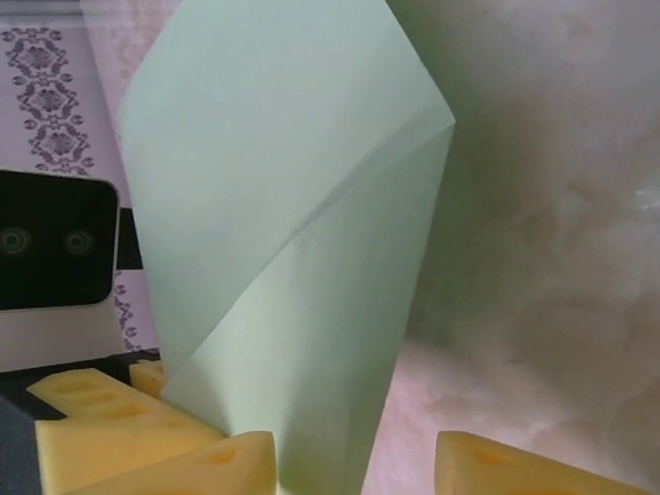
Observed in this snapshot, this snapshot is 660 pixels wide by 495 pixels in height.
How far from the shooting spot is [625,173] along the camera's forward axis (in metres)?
0.077

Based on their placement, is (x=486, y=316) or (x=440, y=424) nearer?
(x=486, y=316)

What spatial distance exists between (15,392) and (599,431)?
0.417 feet

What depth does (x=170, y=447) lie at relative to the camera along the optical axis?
0.107 m

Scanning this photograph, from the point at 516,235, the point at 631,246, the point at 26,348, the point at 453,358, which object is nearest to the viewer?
the point at 631,246

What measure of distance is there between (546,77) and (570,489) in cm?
6.4

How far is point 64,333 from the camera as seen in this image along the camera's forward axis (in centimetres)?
15.2

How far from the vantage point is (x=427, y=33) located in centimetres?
11.0

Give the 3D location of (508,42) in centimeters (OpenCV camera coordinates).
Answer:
(3.2, -3.7, 9.2)

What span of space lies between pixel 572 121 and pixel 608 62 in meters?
0.010

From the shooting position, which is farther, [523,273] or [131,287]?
[131,287]

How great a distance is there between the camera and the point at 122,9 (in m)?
0.413

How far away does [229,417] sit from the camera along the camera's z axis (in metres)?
0.113

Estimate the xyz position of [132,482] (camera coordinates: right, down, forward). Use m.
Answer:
(-0.027, 0.033, 0.071)

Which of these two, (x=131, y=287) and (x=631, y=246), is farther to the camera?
(x=131, y=287)

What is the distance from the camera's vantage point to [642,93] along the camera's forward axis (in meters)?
0.072

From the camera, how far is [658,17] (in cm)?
6.8

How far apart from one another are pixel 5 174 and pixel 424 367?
0.122m

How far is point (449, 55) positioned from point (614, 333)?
0.063m

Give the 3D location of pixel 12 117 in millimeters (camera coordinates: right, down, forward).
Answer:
(-323, -133, 539)

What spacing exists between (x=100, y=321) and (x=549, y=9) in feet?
0.473

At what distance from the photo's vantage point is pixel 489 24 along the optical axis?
95 mm

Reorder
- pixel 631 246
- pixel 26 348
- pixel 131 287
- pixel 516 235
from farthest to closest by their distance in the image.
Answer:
pixel 131 287 > pixel 26 348 > pixel 516 235 > pixel 631 246
